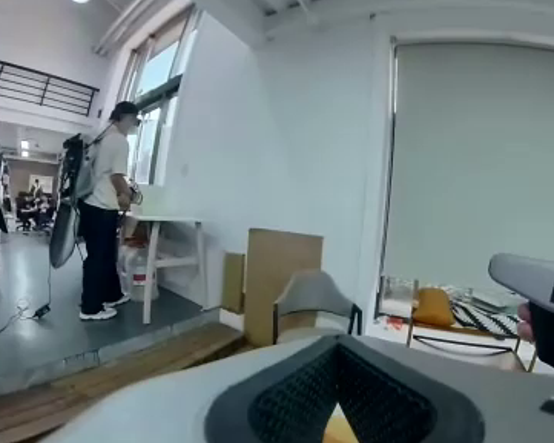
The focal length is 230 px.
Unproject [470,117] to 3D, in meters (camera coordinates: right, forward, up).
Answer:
(1.233, 1.111, 0.723)

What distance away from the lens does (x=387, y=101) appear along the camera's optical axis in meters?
1.31

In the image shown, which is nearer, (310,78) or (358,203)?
(358,203)

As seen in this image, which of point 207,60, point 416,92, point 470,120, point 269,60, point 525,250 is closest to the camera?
point 525,250

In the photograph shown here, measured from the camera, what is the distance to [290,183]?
5.408 ft

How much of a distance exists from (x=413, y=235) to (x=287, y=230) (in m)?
0.88

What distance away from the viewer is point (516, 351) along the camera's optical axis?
73.5 cm

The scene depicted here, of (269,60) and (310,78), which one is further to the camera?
(269,60)

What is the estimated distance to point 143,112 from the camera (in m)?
3.77

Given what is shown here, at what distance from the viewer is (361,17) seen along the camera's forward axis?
1355 millimetres

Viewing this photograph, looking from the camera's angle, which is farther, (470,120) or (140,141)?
(140,141)

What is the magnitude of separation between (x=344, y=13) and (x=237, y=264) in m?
2.15

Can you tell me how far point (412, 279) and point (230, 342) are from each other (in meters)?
1.34

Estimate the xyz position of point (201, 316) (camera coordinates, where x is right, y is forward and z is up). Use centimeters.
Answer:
(-61.4, 178.0, -74.0)

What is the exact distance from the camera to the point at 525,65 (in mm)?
832

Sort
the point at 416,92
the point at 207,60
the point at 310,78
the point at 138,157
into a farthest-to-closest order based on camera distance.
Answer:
the point at 138,157, the point at 207,60, the point at 310,78, the point at 416,92

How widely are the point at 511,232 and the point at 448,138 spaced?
0.75 meters

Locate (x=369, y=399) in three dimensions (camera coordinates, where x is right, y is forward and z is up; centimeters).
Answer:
(3.3, 7.3, -7.2)

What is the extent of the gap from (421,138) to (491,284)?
110.0 centimetres

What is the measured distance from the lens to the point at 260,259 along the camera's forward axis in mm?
1737

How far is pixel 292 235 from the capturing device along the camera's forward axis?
5.288 feet

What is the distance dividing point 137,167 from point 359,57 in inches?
144.23

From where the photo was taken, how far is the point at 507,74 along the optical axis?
92.7 cm
